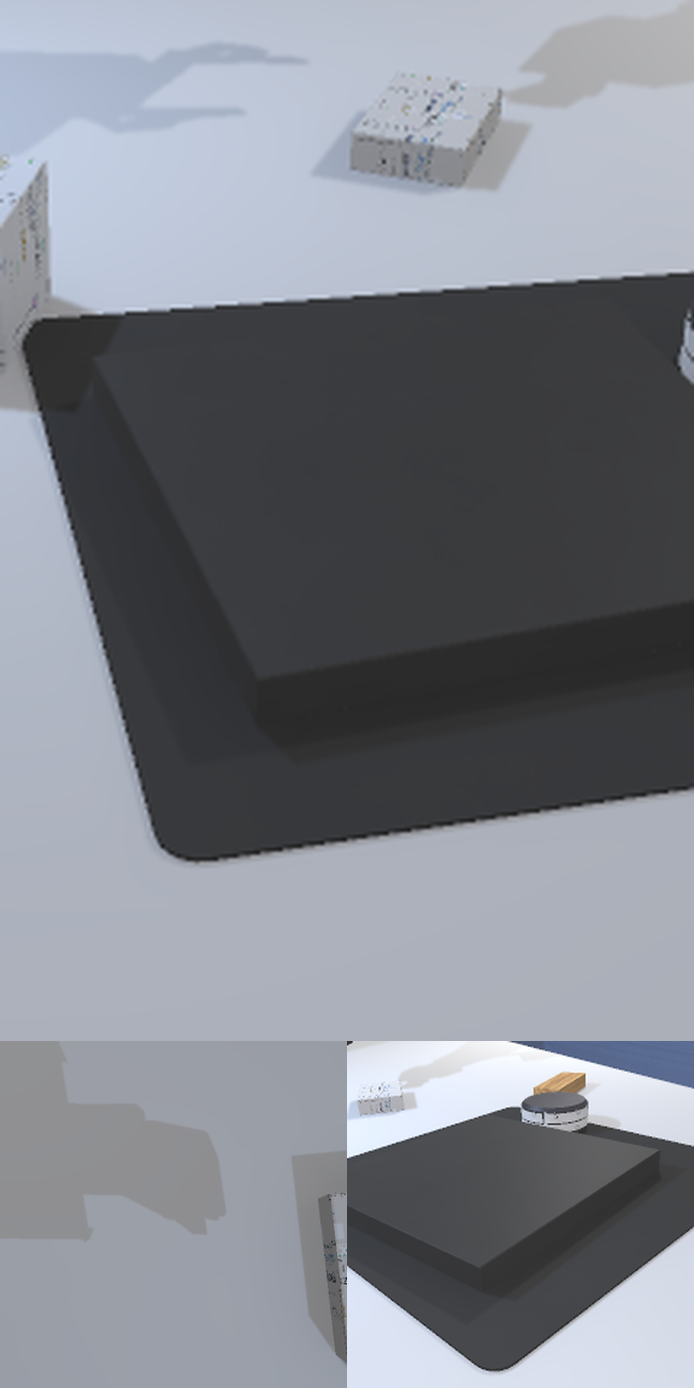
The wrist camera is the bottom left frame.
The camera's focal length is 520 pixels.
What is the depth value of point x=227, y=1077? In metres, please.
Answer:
0.228 metres.
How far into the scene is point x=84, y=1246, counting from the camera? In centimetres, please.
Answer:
22.7 centimetres.
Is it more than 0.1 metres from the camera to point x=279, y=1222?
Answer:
Yes.
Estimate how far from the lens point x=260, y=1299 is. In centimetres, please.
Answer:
22.1 centimetres.
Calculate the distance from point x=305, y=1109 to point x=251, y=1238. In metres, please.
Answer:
0.061 metres.
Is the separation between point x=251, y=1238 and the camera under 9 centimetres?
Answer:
No.
